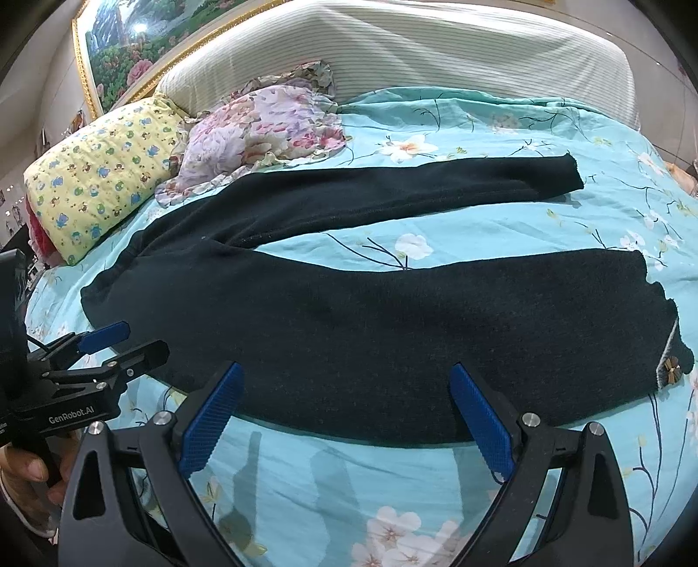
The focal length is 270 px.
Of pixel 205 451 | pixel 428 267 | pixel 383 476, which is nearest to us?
pixel 205 451

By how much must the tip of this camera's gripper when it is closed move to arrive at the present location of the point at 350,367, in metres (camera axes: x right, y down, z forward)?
(0.001, 0.009, 0.020)

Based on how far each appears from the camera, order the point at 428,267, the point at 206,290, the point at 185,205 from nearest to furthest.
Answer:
the point at 428,267, the point at 206,290, the point at 185,205

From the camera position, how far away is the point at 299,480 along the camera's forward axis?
10.9 centimetres

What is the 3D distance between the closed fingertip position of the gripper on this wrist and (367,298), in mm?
64

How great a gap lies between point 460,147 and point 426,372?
376mm

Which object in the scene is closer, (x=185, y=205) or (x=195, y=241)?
(x=195, y=241)

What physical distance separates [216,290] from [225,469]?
163 mm

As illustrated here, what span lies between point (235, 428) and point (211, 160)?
0.56m

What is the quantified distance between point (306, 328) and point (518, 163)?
27.6 cm

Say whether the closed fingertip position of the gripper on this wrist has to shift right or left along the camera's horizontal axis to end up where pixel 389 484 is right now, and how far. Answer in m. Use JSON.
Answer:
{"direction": "right", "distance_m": 0.019}

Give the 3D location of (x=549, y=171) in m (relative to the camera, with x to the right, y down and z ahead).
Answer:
(0.212, -0.122, 0.201)

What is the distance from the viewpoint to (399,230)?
0.23 metres

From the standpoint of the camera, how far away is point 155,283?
27.5 cm

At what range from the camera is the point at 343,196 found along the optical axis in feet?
1.01

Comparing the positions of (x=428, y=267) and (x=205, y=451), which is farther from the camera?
(x=428, y=267)

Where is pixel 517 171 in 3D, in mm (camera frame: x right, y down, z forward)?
(185, -126, 229)

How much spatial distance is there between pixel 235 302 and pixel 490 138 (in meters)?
0.46

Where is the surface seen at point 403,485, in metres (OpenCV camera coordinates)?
(0.026, 0.089, 0.096)

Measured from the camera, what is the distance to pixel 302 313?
191mm

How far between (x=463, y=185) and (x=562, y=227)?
115mm

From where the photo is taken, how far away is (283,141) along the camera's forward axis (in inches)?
18.29

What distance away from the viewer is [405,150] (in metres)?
0.40

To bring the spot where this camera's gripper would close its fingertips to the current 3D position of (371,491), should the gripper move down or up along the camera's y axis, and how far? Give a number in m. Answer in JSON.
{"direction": "down", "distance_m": 0.057}

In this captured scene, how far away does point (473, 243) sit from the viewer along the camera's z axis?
19.6 centimetres

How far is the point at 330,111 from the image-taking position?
506 millimetres

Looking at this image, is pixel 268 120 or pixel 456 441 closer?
pixel 456 441
